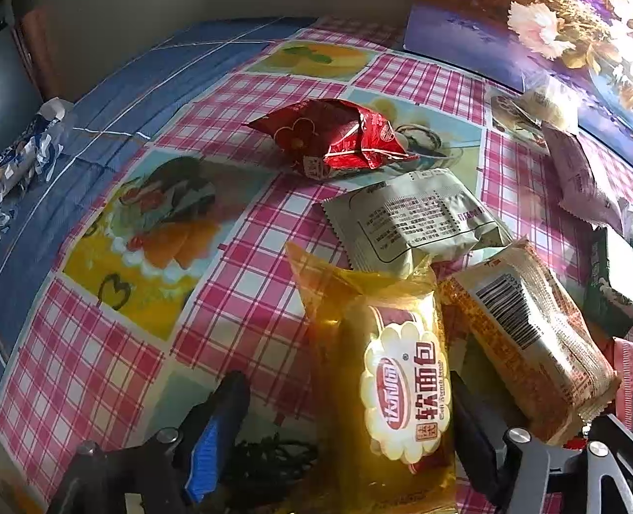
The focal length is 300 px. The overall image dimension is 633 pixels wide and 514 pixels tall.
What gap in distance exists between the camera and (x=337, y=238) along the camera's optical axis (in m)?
0.155

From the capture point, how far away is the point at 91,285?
0.148 meters

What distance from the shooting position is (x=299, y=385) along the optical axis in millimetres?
118

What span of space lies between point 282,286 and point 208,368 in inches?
2.03

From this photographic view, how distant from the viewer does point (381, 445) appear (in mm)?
70

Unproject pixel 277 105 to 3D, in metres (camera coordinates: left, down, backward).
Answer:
(0.034, -0.125, -0.225)

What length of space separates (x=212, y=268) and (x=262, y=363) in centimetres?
5.7

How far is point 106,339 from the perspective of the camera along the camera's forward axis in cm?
13.0

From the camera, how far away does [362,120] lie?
0.469 feet

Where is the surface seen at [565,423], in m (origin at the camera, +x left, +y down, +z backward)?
(-0.096, 0.061, -0.073)

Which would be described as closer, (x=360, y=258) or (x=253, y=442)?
(x=253, y=442)

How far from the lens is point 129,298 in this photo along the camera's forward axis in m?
0.142

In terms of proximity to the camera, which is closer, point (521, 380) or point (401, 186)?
point (521, 380)

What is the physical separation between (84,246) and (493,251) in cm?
25.9

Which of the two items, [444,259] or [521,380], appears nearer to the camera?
[521,380]

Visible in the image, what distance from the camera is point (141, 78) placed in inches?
12.17

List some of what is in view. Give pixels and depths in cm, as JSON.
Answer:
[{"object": "orange-beige cracker pack", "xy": [528, 332], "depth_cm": 9.1}, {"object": "red crinkled packet", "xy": [336, 140], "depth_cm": 13.7}, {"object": "yellow bread pack", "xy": [400, 385], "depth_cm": 7.8}, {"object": "grey-green packet", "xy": [415, 219], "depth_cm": 13.9}]

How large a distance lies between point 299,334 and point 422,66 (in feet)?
1.034
